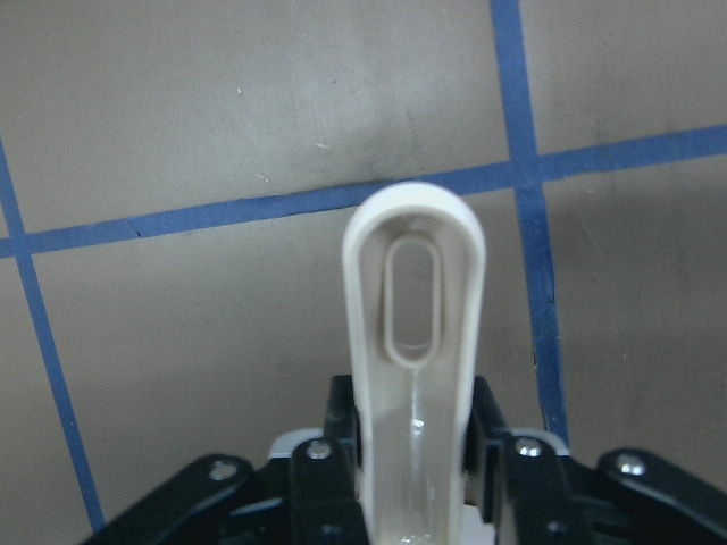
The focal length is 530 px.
How far is the spot at pixel (354,408) from me, looking through this camera?
(A) 268 mm (B) 137 mm
Answer:
(B)
Range to the spot at pixel (250,262)?
(A) 361 mm (B) 232 mm
Answer:
(B)
the spot at pixel (187,265) or the spot at pixel (500,72) nearer to camera
(A) the spot at pixel (500,72) (B) the spot at pixel (187,265)
Answer:
(A)
I want the depth gap: how far behind the spot at pixel (591,125) is the spot at pixel (217,147)?
(A) 14 mm (B) 34 mm (C) 22 mm
Answer:
(B)
Work out how far the spot at pixel (591,125) is from the spot at pixel (500,72).
(A) 72 mm (B) 38 mm
Answer:
(B)
I need to know: is the spot at pixel (610,319) over 120 mm from the camera?
(A) No (B) Yes
Answer:
(B)
